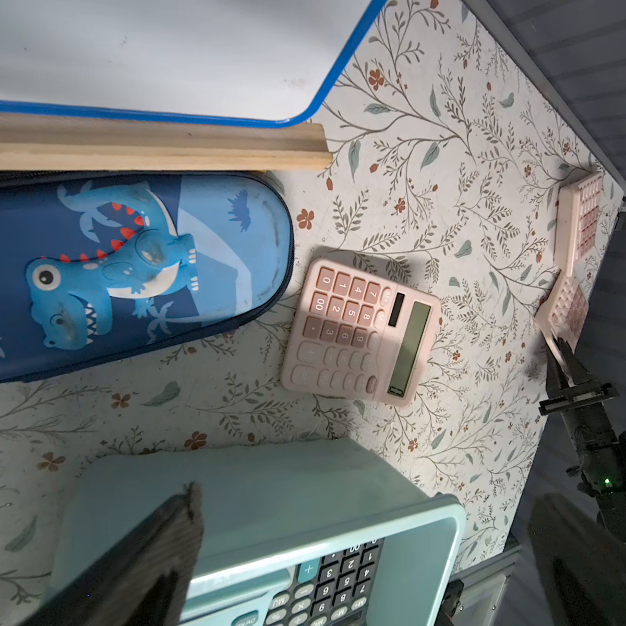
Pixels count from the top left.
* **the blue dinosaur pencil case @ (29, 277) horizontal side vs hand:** Left
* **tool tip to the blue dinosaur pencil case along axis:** 113 millimeters
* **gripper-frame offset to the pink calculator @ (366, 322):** Right 6 millimeters, down 75 millimeters, forward 239 millimeters
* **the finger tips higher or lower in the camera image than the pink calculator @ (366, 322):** Lower
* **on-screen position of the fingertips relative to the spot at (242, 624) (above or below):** Above
